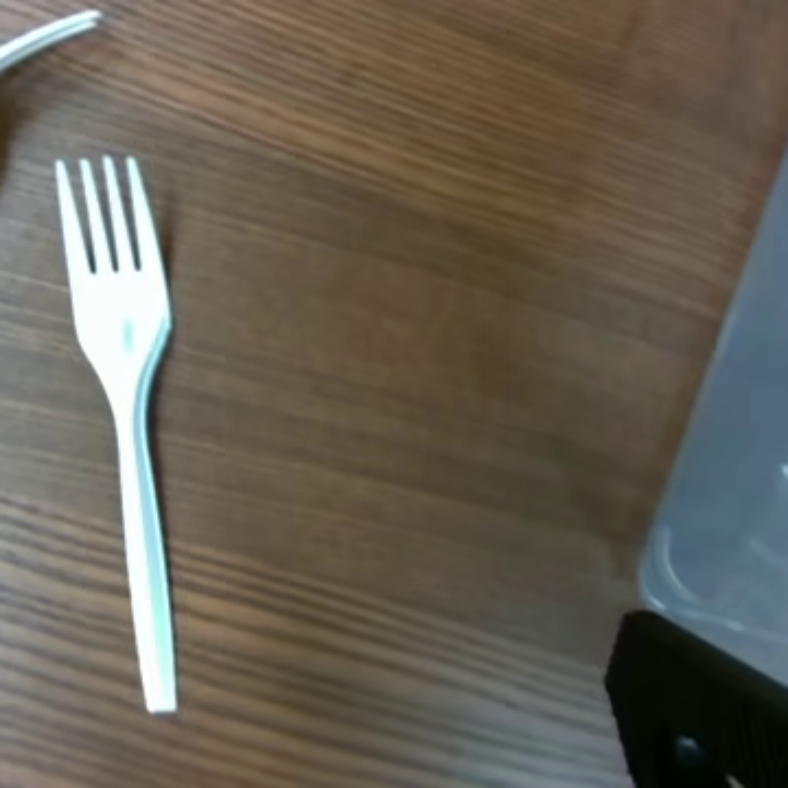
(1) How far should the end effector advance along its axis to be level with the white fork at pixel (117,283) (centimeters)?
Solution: 12 centimeters from the fingertips.
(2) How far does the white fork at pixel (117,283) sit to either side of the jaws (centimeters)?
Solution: Maybe 5 centimeters to the left.
